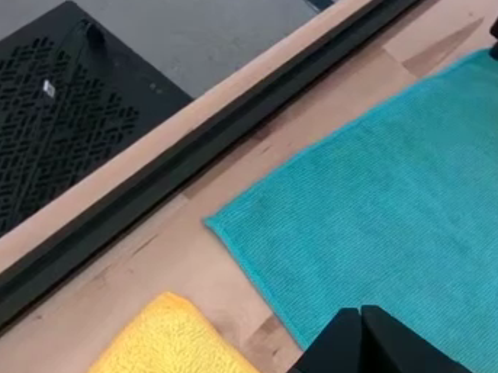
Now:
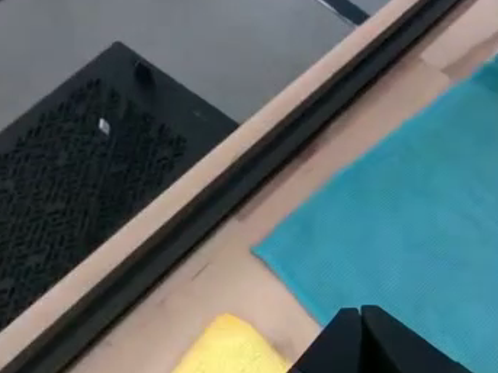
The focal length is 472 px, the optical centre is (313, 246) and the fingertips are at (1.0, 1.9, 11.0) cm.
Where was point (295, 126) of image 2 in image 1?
[255, 102]
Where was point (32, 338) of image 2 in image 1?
out of view
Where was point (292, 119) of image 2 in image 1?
[254, 94]
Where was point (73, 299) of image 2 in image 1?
out of view
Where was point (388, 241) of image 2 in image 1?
[342, 225]
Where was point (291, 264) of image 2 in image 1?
[244, 240]
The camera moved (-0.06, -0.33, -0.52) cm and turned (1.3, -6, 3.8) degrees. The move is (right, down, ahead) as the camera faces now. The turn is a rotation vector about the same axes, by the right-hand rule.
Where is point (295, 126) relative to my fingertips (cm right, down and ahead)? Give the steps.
In image 1: (255, 102)
Lens distortion: small
Corrected for the turn = (255, 102) rotated by (-1.3, 6, -3.8) degrees = (296, 117)
Shift in y = 117 - 126 = -9 px, too small to triangulate
Depth ~ 31.9 cm
Right of the camera = (x - centre x) * depth / focal length = (295 - 313) * 31.9 / 472 = -1.2 cm
Down from the camera = (y - centre y) * depth / focal length = (126 - 246) * 31.9 / 472 = -8.1 cm
From the fingertips = (right, down, depth) - fingertips = (-1.2, -8.1, 31.9) - (1.0, 1.9, 11.0) = (-2.2, -10.0, 20.9) cm
If I closed now, would that point be between the fingertips? no
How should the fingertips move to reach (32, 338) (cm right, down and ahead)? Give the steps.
In image 1: out of view, so can't triangulate
Depth ~ 25.6 cm
Right of the camera ~ -15.4 cm
Down from the camera ~ 5.1 cm
From the fingertips = (right, down, depth) - fingertips = (-15.4, 5.1, 25.6) - (1.0, 1.9, 11.0) = (-16.4, 3.2, 14.6) cm
If I closed now, would that point be between the fingertips? no
